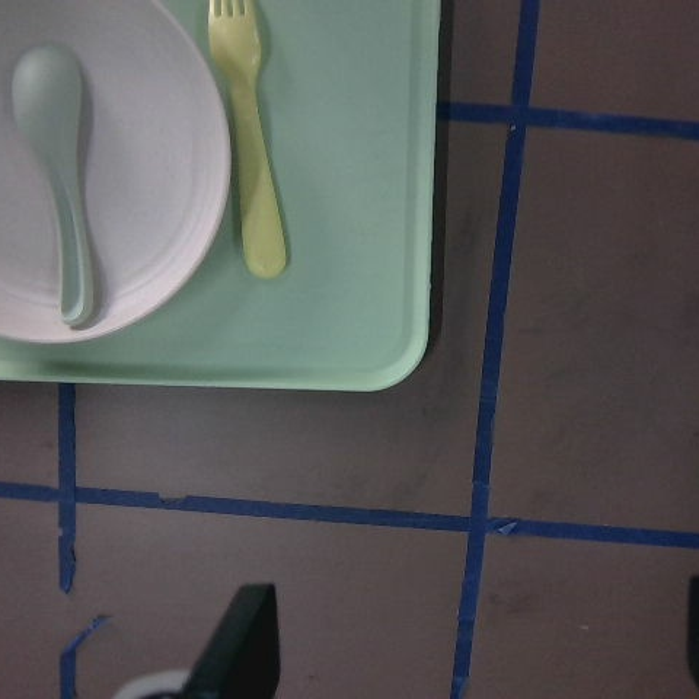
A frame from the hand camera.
Are my fingertips within 14 centimetres of the fork?
=> No.
In gripper coordinates, how is the plate at (x=155, y=127) offset from the fingertips? Round it. Say it as you would aloud.
=> Left by sixteen centimetres / up by fifteen centimetres / forward by twenty-one centimetres.
